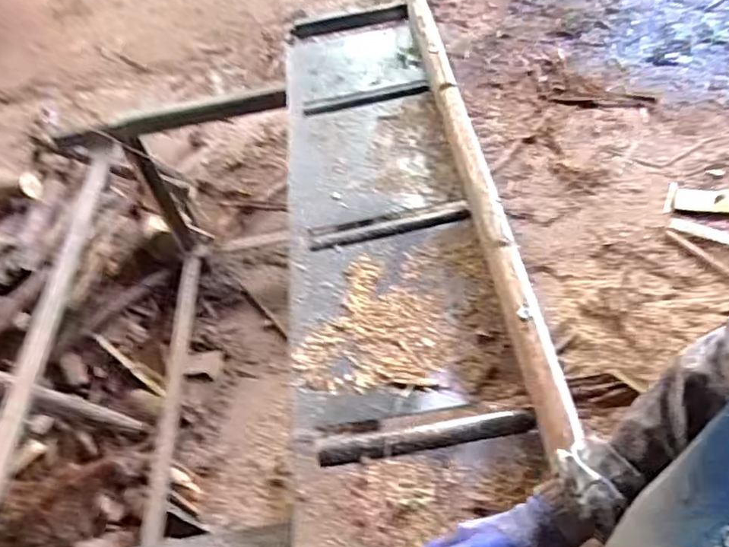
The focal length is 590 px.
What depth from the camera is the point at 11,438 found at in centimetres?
183.4

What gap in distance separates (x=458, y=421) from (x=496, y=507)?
0.126 metres

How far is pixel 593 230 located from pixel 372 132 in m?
1.081

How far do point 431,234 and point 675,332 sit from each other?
1.015m

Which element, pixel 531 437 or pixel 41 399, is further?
pixel 41 399

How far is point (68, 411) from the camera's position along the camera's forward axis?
1.808 meters

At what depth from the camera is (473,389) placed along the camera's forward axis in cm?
84.5

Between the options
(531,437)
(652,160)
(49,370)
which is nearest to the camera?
(531,437)

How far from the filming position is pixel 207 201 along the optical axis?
2422 mm

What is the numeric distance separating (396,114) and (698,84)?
65.67 inches

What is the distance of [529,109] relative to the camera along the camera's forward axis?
2.579 metres

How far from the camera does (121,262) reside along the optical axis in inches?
83.68

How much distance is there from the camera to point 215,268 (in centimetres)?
226.9

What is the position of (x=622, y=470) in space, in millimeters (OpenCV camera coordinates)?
(213, 162, 468)

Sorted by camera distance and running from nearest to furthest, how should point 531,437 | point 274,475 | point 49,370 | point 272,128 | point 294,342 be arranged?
point 531,437
point 294,342
point 274,475
point 49,370
point 272,128

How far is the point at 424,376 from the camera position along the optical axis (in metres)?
0.878

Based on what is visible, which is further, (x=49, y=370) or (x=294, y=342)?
(x=49, y=370)

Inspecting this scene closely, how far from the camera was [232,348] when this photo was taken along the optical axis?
2.047m

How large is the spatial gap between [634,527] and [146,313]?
200.0cm

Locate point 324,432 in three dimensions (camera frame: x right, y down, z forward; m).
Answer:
(-0.056, 0.228, 0.844)

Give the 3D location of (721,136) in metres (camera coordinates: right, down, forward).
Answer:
(1.318, -0.505, 2.123)

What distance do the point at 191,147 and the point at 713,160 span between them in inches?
82.56

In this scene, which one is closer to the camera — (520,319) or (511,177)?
(520,319)
